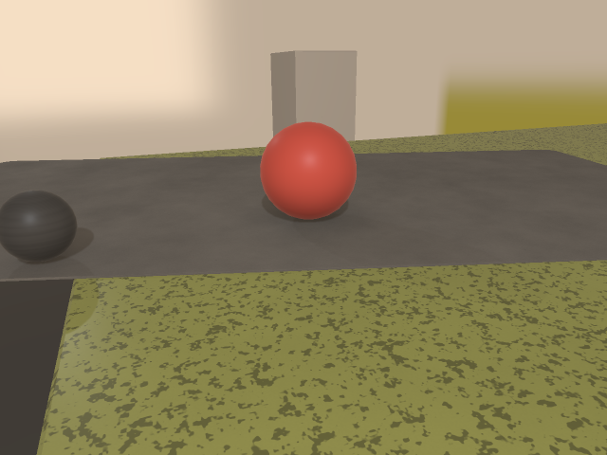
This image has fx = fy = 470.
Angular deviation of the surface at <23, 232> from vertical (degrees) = 8 degrees
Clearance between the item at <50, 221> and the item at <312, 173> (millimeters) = 115 mm
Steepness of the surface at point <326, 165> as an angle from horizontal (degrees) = 74 degrees
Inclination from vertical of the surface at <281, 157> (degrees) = 26 degrees
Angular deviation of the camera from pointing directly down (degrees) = 71 degrees
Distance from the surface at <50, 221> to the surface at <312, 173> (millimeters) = 149 mm
